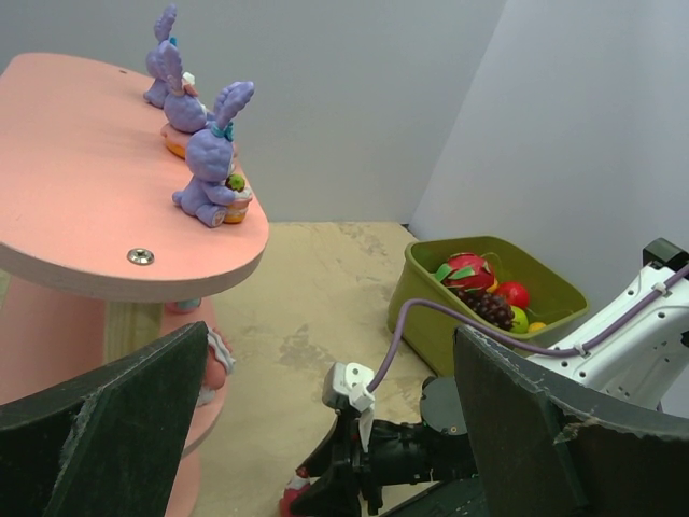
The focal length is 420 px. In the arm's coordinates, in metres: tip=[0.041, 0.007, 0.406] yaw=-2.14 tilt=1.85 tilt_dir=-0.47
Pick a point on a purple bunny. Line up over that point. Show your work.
Purple bunny: at (205, 199)
Spot straight below the gripper: (292, 423)
Offset right in the picture ~ -0.079 m
Offset up in the picture ~ 0.136 m
Picture right, in the arm's axes = (cos(yaw), sin(yaw)) = (cos(-2.14), sin(-2.14)) = (-0.539, -0.842)
Picture up, in the arm's axes = (-sin(yaw), cos(yaw)) = (0.842, -0.539)
Move = offset right * picture right + offset up * picture up = -0.079 * (-0.539, -0.842) + 0.136 * (0.842, -0.539) = (0.157, -0.007) m
New position = tip + move = (0.041, 0.007) + (0.157, -0.007) = (0.198, 0.000) m
Length of the move = sqrt(0.157**2 + (-0.007)**2) = 0.157 m
Already lined up (within 0.02 m)? 0.157 >= 0.02, so no
